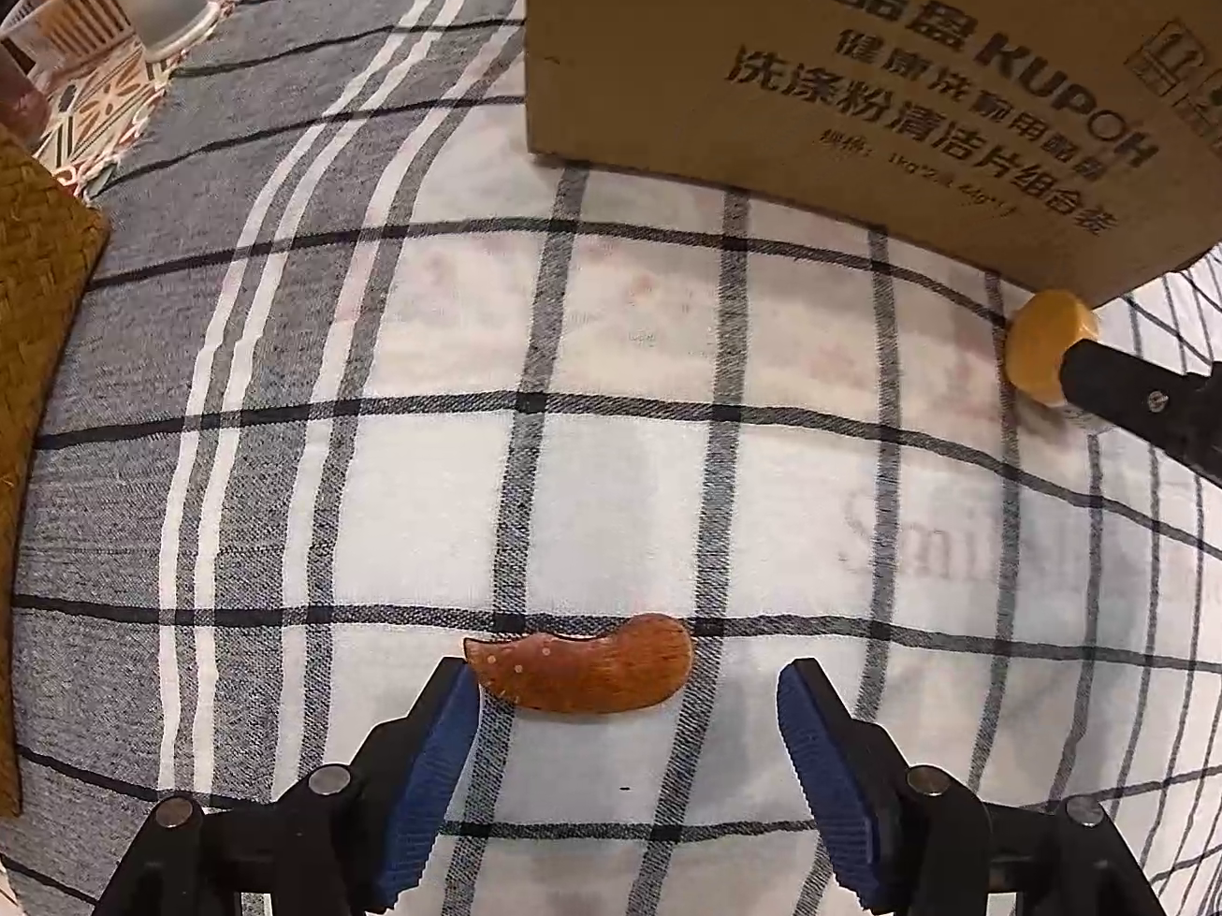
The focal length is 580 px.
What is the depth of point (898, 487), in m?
0.158
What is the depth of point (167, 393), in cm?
13.6
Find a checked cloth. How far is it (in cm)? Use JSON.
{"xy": [634, 467], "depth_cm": 15.0}
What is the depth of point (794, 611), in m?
0.150
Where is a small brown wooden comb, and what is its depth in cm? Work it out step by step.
Location: (583, 665)
Edges: (577, 637), (588, 716)
Span in the image = sqrt((588 - 577)^2 + (716 - 637)^2) = 80 px
True span: about 2.0 cm
Distance = focal length * true span / span in the image = 580 * 2.0 / 80 = 14.5 cm
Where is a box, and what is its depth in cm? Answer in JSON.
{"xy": [868, 57], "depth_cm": 9.4}
